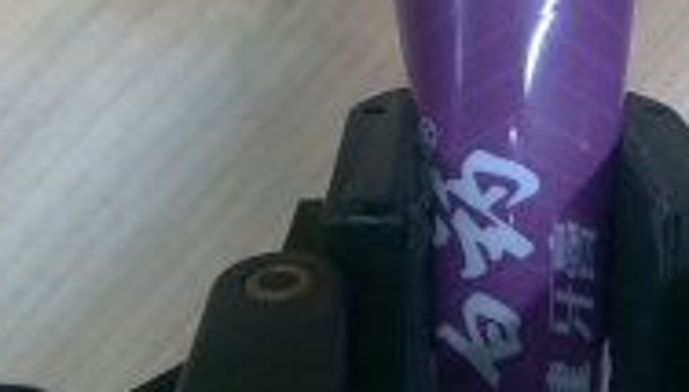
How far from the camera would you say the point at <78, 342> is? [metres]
It's about 0.191 metres away.
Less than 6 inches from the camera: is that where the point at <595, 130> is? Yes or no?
yes
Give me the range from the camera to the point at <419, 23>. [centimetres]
Somewhere near 8.7 centimetres.
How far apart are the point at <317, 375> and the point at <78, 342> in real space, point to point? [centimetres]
Just about 14.1 centimetres.
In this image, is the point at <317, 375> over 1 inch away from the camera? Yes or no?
yes
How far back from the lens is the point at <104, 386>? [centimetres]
Somewhere near 19.0 centimetres.
